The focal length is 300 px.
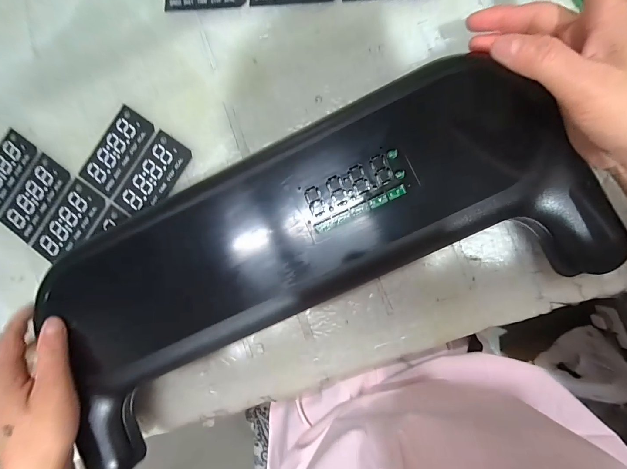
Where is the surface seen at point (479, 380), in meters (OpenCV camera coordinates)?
(0.157, 0.138, 0.281)

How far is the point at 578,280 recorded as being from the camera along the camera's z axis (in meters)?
0.258

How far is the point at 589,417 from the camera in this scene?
23.1 centimetres

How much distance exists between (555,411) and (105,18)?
58.8 centimetres

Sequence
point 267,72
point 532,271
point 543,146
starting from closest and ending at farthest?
point 543,146 → point 532,271 → point 267,72

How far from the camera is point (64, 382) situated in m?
0.244

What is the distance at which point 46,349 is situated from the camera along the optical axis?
0.806 ft

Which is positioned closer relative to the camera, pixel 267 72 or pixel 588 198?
pixel 588 198

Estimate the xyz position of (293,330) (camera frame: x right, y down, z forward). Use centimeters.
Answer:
(-1.9, 9.3, 28.8)

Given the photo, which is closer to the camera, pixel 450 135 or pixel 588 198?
pixel 588 198

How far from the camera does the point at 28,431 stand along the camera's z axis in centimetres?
21.6

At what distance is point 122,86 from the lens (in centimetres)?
33.7

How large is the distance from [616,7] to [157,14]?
393 millimetres

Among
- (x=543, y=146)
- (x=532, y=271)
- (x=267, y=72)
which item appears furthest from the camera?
(x=267, y=72)

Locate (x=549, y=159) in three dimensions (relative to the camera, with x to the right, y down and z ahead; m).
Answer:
(0.173, -0.054, 0.222)

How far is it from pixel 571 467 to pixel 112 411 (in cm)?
33.3

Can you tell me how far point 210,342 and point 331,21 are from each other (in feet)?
1.049

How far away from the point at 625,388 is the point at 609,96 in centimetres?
83.1

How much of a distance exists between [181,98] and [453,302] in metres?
0.341

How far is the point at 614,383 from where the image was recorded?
2.185 feet

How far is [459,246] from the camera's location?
274 millimetres

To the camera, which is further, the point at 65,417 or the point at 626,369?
the point at 626,369

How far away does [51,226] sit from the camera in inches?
13.03
